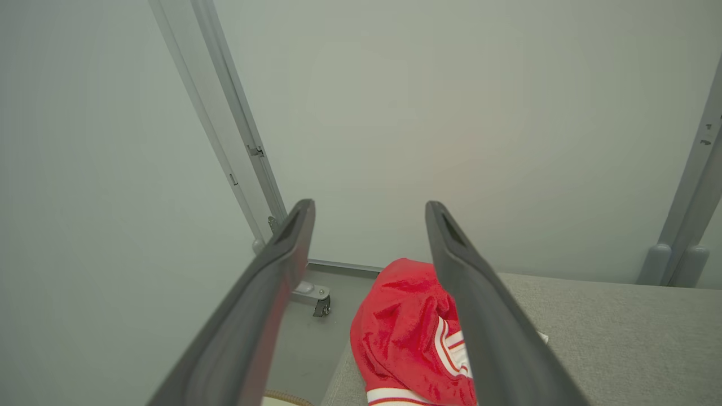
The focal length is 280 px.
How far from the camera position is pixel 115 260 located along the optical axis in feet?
1.639

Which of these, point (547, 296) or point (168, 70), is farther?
point (168, 70)

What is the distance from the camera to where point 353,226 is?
830 mm

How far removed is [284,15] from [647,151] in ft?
2.512

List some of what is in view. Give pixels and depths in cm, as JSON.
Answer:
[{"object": "wall", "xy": [451, 113], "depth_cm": 57.2}]

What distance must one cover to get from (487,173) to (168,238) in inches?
27.94

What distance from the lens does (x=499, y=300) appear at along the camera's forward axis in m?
0.064

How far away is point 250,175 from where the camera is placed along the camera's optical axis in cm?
80.3

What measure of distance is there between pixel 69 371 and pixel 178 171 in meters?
0.405

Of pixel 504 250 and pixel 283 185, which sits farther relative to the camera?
pixel 283 185

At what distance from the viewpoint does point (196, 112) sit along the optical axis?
2.125 ft

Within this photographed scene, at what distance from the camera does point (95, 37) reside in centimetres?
45.8

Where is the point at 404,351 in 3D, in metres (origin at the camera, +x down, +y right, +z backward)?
(0.173, 0.050, -0.299)

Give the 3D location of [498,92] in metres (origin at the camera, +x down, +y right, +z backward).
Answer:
(-0.194, 0.266, -0.522)

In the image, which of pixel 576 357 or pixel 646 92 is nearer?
pixel 576 357

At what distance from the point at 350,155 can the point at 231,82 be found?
36.5 centimetres

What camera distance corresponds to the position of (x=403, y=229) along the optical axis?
2.516 ft

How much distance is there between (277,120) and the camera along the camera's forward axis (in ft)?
2.421
